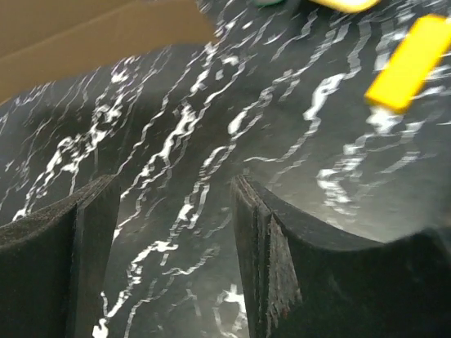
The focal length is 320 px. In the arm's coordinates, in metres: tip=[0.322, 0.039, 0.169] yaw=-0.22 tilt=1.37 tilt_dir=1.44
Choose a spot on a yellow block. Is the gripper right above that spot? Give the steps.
Yellow block: pixel (399, 82)
Where the gripper would land: (248, 238)
Offset right in the picture ≈ 0.141 m
Offset up in the picture ≈ 0.107 m
Picture right, in the arm's axes = (cos(yaw), sin(yaw)) = (cos(-0.22), sin(-0.22)) = (0.976, -0.218)
Picture up, in the arm's axes = (-sin(yaw), cos(yaw)) = (0.218, 0.976)
Move = offset right * picture right + offset up * picture up = 0.141 * (0.976, -0.218) + 0.107 * (0.218, 0.976) = (0.161, 0.074) m
Target = tip + move = (0.322, 0.039) + (0.161, 0.074) = (0.483, 0.113) m
Distance to move = sqrt(0.161^2 + 0.074^2) = 0.177 m
Lined up (within 0.02 m)? 0.177 >= 0.02, so no
